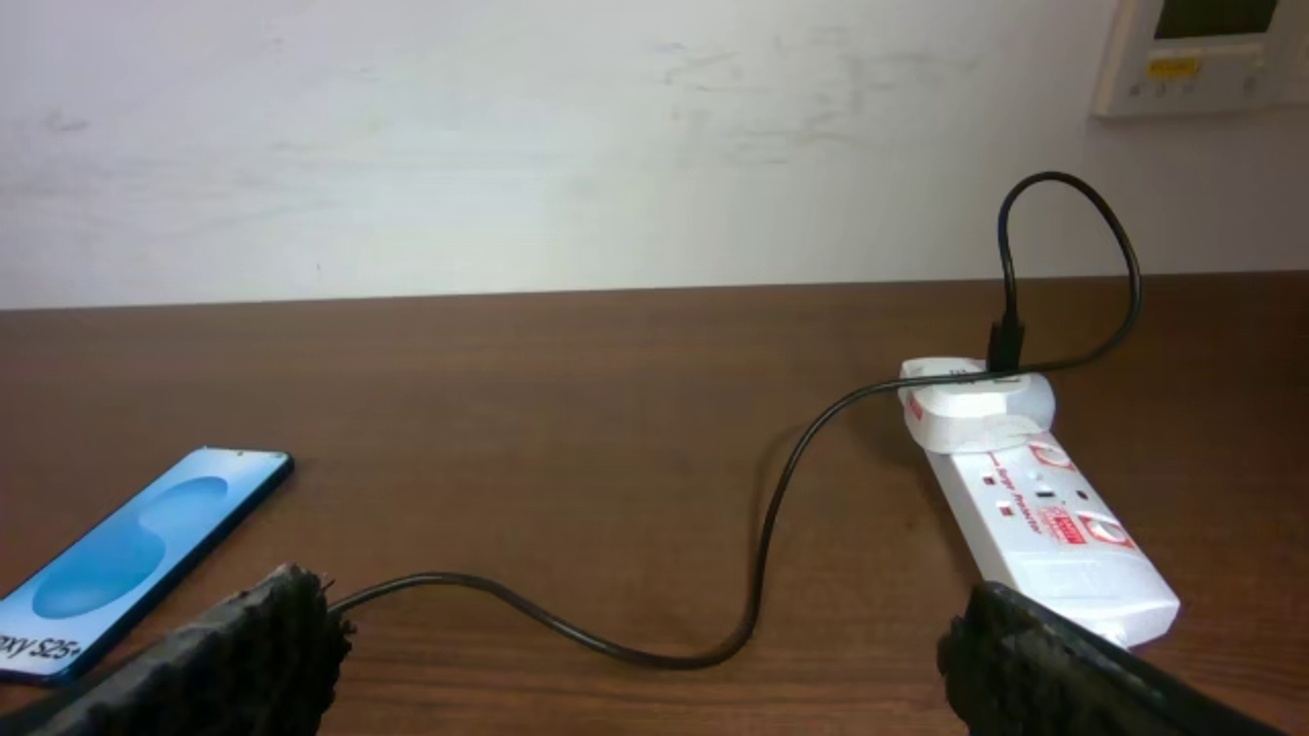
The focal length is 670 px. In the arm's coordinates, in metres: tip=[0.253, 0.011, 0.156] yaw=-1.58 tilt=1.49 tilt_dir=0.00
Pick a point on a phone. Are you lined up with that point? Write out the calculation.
Phone: at (70, 612)
Going straight down, the gripper lands: below the picture
Error right in the picture ≈ -0.281 m
Error up in the picture ≈ 0.143 m
Picture right, in the arm's axes = (cos(yaw), sin(yaw)) = (cos(-1.58), sin(-1.58)) = (-0.009, -1.000)
Picture up, in the arm's axes = (-sin(yaw), cos(yaw)) = (1.000, -0.009)
Move = error right × picture right + error up × picture up = -0.281 × (-0.009, -1.000) + 0.143 × (1.000, -0.009) = (0.146, 0.280) m
Target = tip + move = (0.253, 0.011) + (0.146, 0.280) = (0.399, 0.291) m
Length of the move = √(0.146² + 0.280²) = 0.316 m
Lined up (within 0.02 m)? 0.316 ≥ 0.02, so no
